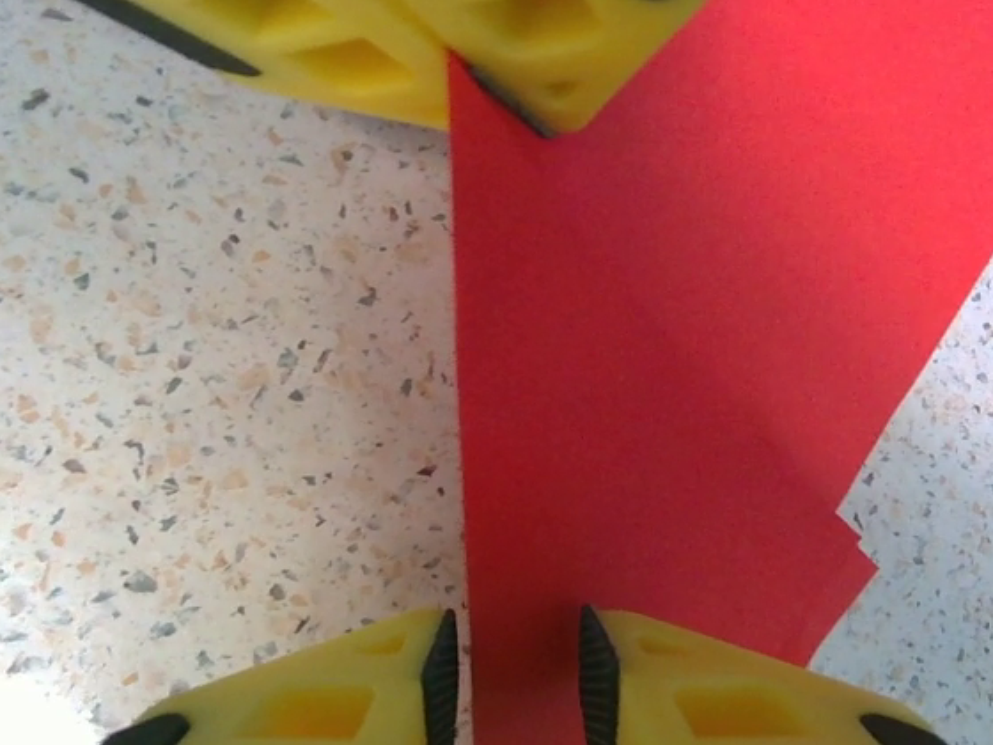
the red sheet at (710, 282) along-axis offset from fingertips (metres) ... 0.060
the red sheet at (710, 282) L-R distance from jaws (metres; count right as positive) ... +0.037
